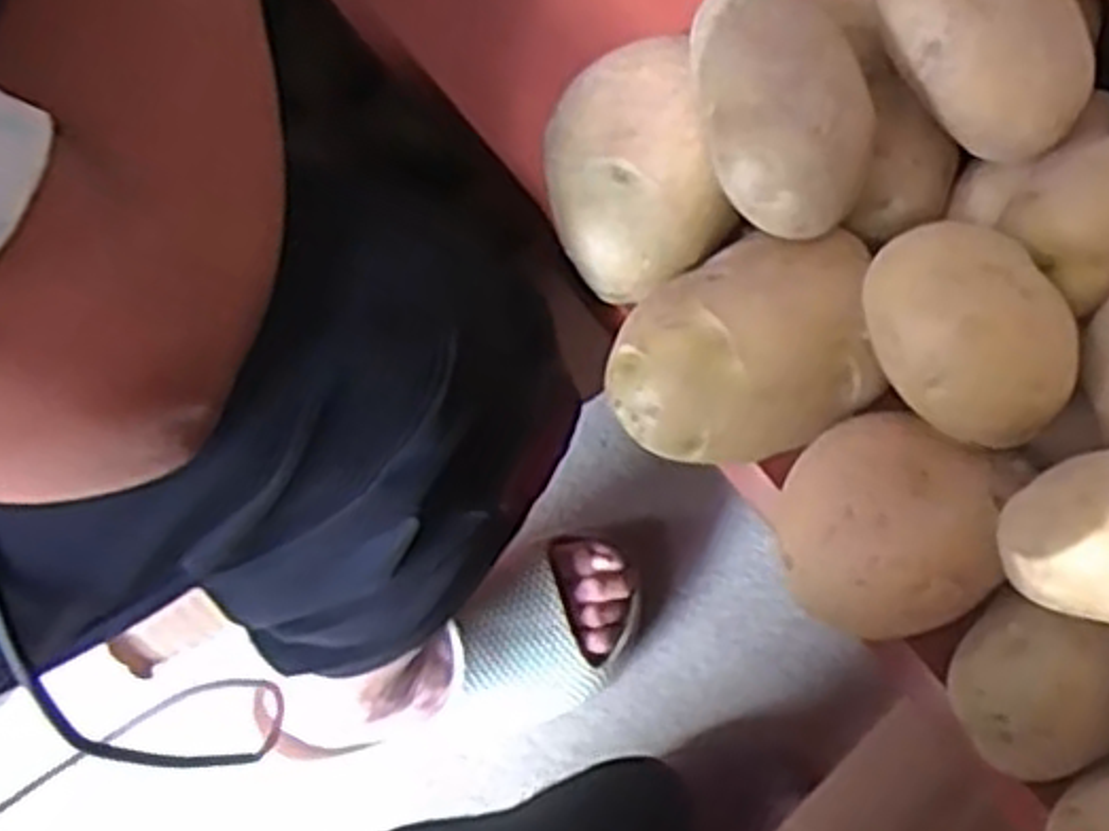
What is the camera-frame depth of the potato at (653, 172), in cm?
37.1
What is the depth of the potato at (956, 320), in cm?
31.1
